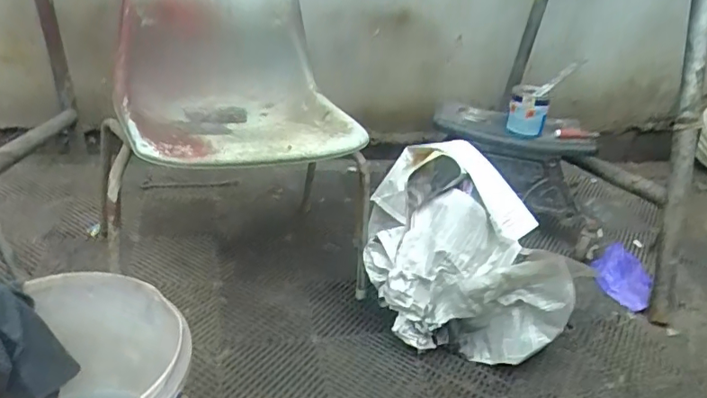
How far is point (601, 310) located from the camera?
4.423 feet

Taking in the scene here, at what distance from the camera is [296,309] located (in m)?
1.269

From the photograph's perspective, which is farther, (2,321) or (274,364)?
(274,364)

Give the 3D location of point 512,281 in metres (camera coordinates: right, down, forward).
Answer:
(0.290, 0.150, 0.990)

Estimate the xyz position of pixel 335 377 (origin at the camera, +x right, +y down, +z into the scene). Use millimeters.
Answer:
(-36, 350, 1064)

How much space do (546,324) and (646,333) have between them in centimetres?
38.9

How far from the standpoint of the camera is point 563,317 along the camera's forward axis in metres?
1.057

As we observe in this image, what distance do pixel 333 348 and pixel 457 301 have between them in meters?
0.278

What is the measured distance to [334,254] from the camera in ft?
4.502

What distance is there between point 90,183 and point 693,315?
5.515ft

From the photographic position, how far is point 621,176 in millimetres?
1369

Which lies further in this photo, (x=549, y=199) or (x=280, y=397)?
(x=549, y=199)

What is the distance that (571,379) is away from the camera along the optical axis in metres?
1.137

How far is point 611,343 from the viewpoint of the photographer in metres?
1.255

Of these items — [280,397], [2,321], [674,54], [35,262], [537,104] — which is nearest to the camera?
[2,321]

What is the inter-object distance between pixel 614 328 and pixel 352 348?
647 mm

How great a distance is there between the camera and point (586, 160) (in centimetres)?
138.5

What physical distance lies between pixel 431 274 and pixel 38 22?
4.544 ft

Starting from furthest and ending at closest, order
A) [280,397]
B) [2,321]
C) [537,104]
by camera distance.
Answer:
[537,104], [280,397], [2,321]

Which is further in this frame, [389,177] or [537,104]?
[537,104]

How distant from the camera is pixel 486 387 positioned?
1.094m

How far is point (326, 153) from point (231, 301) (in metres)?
0.493

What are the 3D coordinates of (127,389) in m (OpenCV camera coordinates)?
(-0.357, 0.300, 0.855)
